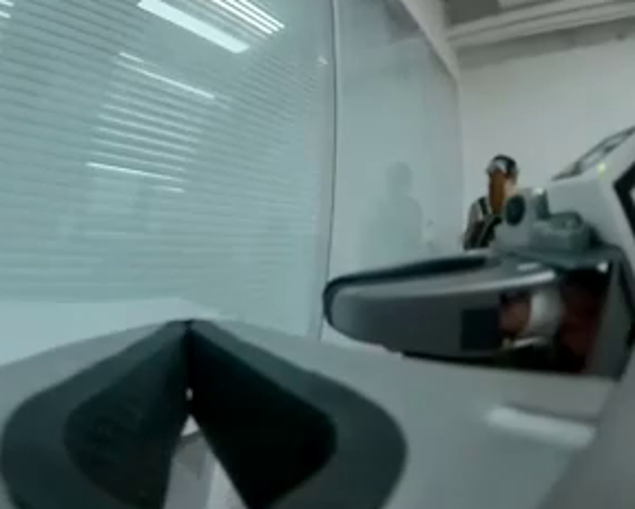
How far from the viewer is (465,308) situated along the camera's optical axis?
0.15 m

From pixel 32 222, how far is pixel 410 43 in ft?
6.90

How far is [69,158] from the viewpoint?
1.354 ft

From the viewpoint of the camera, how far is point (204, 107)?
64.1cm

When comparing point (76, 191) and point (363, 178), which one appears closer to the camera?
point (76, 191)

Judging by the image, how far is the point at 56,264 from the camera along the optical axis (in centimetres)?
42.9

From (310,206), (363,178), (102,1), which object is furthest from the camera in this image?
(363,178)

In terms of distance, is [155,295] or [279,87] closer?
[155,295]

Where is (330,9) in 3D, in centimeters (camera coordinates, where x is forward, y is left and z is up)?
(105.4, -11.7, 85.6)

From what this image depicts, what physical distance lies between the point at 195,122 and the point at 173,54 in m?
0.16

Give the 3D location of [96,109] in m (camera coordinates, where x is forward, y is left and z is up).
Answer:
(0.434, 0.357, 0.236)

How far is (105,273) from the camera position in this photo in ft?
1.67

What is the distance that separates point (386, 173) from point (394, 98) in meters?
0.39

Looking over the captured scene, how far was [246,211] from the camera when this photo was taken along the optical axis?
797 mm

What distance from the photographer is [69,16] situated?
1.143ft

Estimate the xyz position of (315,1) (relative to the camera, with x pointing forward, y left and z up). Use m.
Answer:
(0.975, -0.062, 0.840)

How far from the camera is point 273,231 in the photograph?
89.6 cm

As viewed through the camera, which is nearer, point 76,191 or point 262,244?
point 76,191

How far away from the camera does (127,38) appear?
0.45 m

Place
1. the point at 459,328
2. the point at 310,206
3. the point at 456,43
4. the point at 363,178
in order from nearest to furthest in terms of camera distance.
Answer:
1. the point at 459,328
2. the point at 310,206
3. the point at 363,178
4. the point at 456,43

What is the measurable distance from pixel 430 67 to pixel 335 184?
63.00 inches

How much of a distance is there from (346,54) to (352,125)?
0.27m

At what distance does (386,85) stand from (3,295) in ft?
5.29
